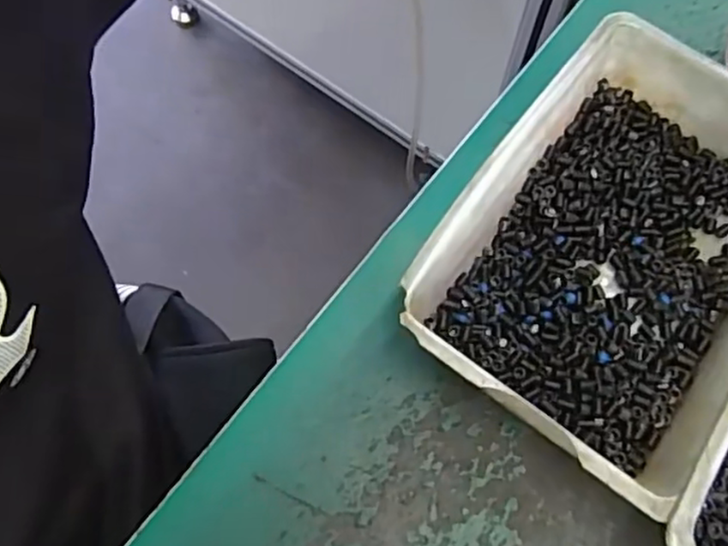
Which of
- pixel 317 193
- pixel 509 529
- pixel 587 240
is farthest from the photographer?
pixel 317 193

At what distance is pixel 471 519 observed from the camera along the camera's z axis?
0.982 feet

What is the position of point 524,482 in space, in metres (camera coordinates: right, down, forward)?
(0.072, 0.094, 0.305)

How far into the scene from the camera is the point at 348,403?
0.320 m

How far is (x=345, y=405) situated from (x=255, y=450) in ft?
0.151

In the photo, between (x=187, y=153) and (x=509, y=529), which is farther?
(x=187, y=153)

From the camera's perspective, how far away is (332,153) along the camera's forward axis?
1.178 metres

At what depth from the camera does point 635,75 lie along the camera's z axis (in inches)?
13.95

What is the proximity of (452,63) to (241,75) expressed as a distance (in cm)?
44.5

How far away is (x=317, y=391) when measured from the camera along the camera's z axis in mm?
322

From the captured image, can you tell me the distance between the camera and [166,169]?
122.4 cm

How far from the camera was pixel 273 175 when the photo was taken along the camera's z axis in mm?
1194

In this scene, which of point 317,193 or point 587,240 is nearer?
point 587,240

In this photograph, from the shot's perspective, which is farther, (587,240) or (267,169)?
(267,169)

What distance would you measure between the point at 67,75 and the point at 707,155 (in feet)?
1.016

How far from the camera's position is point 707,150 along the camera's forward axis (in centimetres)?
35.6

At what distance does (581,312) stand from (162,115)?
1097 millimetres

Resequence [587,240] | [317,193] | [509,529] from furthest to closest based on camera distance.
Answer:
[317,193] > [587,240] > [509,529]

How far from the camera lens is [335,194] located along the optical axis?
3.826 feet

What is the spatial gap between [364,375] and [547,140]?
0.147 metres

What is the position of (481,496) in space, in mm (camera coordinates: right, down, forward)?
(53, 100, 303)

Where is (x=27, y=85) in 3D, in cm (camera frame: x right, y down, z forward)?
(-12.2, -6.8, 24.9)
